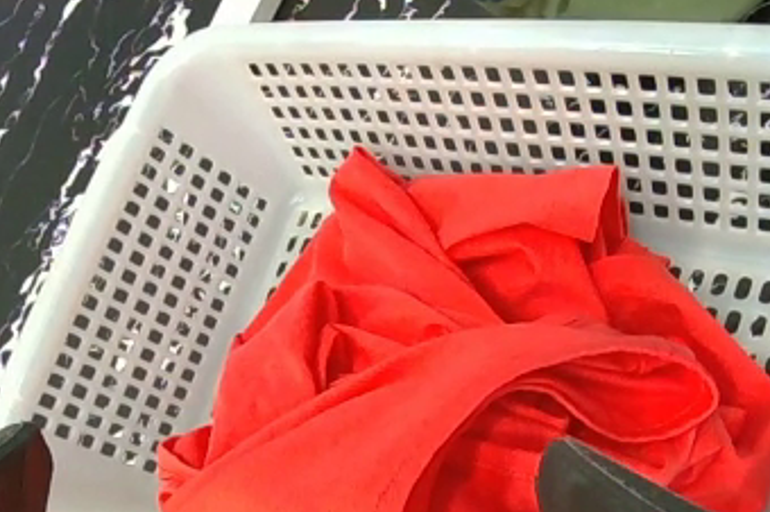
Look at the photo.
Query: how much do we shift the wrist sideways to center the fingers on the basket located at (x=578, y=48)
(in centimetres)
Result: Maybe 10.9 centimetres to the right.
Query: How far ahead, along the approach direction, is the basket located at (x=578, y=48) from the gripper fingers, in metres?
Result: 0.216 metres from the fingertips.
